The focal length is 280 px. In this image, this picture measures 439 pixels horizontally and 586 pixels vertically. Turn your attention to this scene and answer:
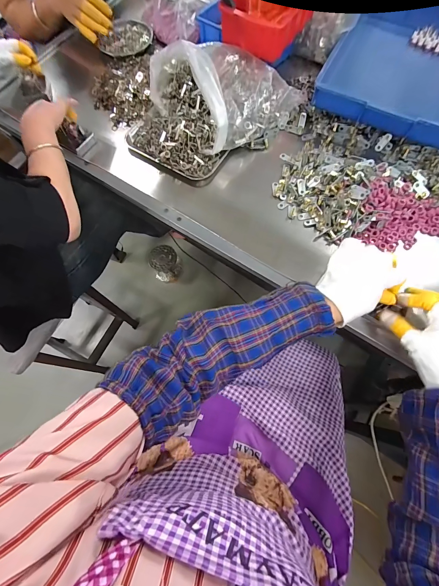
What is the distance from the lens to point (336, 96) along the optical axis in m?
0.501

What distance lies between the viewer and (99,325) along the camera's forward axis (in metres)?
1.283

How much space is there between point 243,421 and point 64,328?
102.0cm

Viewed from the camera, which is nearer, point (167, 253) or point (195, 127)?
point (195, 127)

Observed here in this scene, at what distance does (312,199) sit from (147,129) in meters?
0.362

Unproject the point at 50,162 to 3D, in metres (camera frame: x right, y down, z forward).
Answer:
(-0.278, -0.214, 0.456)

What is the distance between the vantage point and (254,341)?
1.038 ft

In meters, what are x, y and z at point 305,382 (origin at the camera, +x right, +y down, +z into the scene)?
(0.175, 0.181, 0.560)

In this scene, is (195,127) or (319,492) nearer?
(319,492)

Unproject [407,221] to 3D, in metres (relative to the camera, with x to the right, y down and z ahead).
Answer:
(0.318, -0.121, 0.470)

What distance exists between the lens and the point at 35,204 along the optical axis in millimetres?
434

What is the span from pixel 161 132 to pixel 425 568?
0.726 metres

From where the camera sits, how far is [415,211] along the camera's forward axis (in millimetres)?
470

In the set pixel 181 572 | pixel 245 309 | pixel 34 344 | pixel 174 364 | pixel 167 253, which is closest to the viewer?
pixel 181 572

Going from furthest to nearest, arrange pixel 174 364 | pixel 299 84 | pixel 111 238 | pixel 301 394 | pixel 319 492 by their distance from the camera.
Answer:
pixel 111 238 → pixel 299 84 → pixel 301 394 → pixel 319 492 → pixel 174 364

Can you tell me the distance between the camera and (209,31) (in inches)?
25.16

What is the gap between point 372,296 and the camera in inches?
13.70

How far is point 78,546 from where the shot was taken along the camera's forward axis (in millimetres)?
173

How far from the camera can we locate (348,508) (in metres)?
0.451

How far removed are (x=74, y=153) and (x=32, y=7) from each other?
50.4 cm

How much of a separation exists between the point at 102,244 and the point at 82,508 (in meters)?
0.635

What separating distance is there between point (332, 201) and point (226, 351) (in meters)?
0.338

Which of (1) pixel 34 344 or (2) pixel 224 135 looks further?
(1) pixel 34 344
